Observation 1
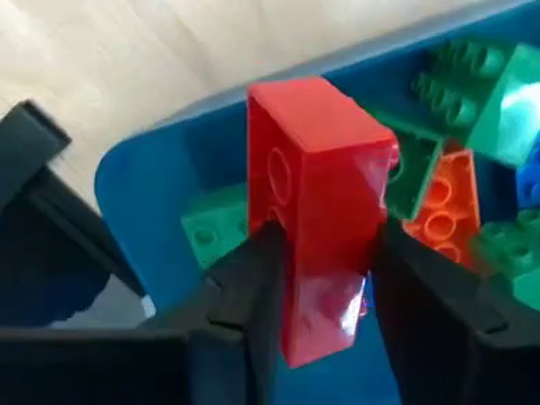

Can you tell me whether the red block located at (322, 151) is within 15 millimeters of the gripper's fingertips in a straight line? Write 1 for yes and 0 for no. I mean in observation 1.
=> 0
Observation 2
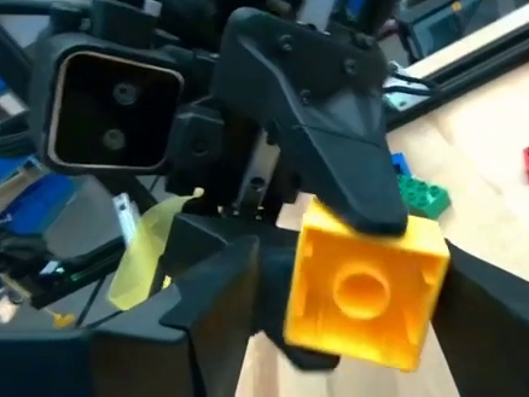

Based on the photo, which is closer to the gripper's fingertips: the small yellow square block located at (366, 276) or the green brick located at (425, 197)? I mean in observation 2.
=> the small yellow square block
